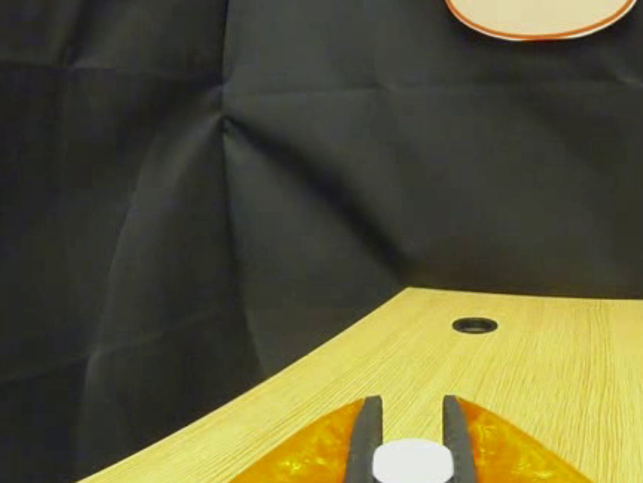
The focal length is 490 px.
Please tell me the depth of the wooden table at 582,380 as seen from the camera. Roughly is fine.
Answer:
Along the camera's viewing axis, the wooden table at 582,380 is 36 centimetres out.
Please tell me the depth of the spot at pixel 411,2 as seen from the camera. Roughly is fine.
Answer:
Along the camera's viewing axis, the spot at pixel 411,2 is 57 centimetres out.
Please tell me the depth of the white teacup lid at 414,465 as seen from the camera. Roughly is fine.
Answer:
Along the camera's viewing axis, the white teacup lid at 414,465 is 10 centimetres out.
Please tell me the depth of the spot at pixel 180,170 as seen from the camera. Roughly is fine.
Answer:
Along the camera's viewing axis, the spot at pixel 180,170 is 64 centimetres out.
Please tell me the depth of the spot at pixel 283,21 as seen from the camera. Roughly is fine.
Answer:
Along the camera's viewing axis, the spot at pixel 283,21 is 66 centimetres out.
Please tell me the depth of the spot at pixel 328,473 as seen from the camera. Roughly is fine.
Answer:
Along the camera's viewing axis, the spot at pixel 328,473 is 10 centimetres out.
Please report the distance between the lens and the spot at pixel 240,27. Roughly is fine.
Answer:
In camera coordinates, the spot at pixel 240,27 has a depth of 69 centimetres.
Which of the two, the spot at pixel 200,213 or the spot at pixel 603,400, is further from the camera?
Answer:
Of the pair the spot at pixel 200,213 and the spot at pixel 603,400, the one farther out is the spot at pixel 200,213.
